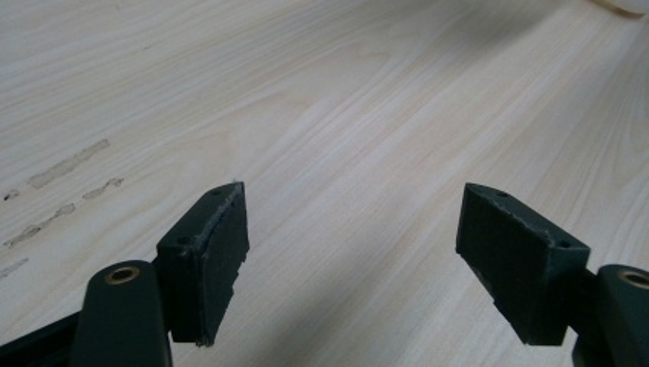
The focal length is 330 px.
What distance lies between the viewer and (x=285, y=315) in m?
0.145

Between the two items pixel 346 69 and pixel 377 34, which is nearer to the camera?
pixel 346 69

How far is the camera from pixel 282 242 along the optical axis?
6.36 inches

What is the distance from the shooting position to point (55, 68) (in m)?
0.204

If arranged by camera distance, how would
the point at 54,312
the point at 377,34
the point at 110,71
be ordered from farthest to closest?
the point at 377,34
the point at 110,71
the point at 54,312

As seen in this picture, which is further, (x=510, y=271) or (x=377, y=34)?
(x=377, y=34)

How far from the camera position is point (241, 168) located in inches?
7.09

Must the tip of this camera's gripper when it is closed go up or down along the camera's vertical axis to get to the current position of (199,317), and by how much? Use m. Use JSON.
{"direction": "down", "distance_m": 0.020}

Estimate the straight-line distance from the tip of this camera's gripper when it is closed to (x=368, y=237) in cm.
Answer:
5.9

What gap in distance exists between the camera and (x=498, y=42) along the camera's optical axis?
266 millimetres

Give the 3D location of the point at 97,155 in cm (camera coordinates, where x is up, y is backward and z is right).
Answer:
(1.5, -17.5, -12.1)

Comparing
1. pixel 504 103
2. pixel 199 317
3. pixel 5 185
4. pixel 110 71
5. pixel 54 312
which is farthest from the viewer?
pixel 504 103

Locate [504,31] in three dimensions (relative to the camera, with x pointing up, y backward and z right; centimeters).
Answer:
(12.8, -27.6, 15.0)

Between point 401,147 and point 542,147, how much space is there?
3.70 inches

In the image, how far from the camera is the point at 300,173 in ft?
0.599

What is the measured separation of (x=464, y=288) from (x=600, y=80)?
0.713ft

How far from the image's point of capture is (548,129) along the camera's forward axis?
0.220 meters

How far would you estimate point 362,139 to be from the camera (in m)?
0.199

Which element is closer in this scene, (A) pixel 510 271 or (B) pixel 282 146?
(A) pixel 510 271

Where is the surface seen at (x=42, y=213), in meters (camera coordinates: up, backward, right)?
(-0.014, -0.157, -0.134)

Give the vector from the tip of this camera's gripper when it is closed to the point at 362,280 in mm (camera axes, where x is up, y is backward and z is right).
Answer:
(-38, -42, 8)

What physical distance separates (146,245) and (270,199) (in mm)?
62

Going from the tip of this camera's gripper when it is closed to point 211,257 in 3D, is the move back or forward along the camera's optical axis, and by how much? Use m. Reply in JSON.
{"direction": "back", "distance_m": 0.041}

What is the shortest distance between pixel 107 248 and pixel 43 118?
3.68 inches

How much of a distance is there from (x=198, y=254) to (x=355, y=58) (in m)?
0.205

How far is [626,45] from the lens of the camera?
283mm
